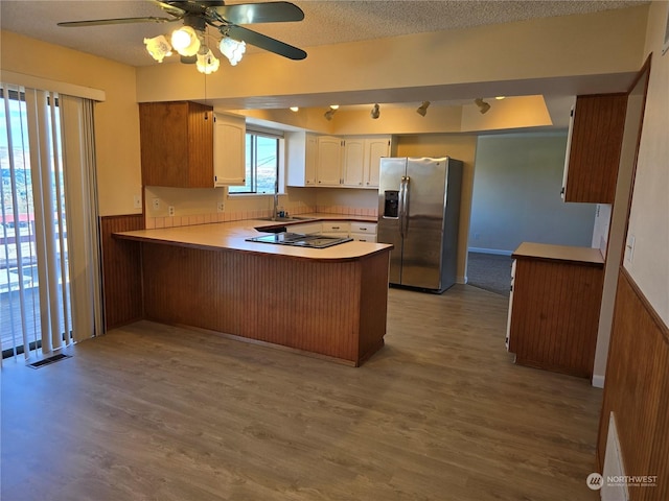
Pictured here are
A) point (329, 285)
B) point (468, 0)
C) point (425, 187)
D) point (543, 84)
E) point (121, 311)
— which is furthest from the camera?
point (425, 187)

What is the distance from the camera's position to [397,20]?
2.54 metres

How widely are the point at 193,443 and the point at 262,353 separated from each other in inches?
49.2

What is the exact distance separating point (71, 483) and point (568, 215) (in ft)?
26.7

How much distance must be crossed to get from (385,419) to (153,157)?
3052mm

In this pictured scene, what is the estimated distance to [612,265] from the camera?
9.50 feet

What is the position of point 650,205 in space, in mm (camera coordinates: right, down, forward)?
(1126, -162, 1514)

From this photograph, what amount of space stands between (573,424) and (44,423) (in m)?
3.08

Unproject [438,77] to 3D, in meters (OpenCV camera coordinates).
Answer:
(0.67, -1.12, 2.74)

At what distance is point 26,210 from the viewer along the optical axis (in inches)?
122

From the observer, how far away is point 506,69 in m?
2.58

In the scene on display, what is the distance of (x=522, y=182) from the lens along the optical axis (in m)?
8.09

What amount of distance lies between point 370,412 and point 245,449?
0.79m

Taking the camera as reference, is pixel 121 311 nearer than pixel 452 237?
Yes

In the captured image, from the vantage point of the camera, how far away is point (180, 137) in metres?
3.81

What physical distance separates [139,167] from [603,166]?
380 centimetres

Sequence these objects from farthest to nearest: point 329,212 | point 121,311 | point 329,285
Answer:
point 329,212, point 121,311, point 329,285

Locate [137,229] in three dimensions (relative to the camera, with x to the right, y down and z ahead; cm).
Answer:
(-186, -20, 401)

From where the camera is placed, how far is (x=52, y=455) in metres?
2.13

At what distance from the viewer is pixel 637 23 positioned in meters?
2.29

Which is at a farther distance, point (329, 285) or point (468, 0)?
point (329, 285)

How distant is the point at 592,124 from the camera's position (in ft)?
9.52

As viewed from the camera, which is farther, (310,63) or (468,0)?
(310,63)
